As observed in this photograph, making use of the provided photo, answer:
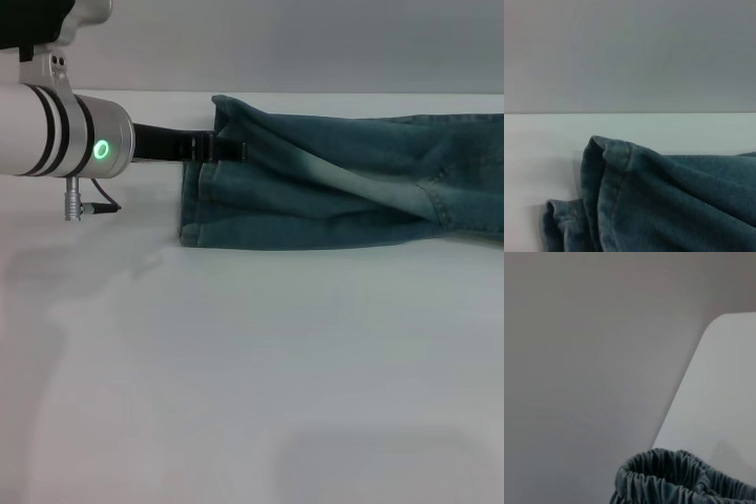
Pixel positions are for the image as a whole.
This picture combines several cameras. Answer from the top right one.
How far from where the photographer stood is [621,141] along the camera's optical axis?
0.336 meters

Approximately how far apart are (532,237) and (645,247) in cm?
7.5

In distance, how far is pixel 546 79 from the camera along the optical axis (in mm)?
317

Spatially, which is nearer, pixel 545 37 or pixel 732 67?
pixel 545 37

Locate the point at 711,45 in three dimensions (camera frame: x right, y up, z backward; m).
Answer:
(0.063, 0.062, -0.336)

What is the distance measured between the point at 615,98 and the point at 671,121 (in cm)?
6.5

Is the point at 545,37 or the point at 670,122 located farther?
the point at 670,122

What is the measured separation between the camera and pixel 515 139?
1.055 ft

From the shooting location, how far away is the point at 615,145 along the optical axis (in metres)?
0.330

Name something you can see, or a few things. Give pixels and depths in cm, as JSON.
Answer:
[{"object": "shorts", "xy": [612, 204], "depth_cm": 30.6}]

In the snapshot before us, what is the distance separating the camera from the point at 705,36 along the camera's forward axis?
12.80 inches

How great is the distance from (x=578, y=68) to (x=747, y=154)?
0.177 m

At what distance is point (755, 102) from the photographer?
427 millimetres

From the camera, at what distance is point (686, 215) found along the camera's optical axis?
0.316m

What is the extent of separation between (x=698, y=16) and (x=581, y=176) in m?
0.141

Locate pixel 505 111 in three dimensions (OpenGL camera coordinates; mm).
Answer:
(-94, 11, -333)

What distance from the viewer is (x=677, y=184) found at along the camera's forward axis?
333 mm
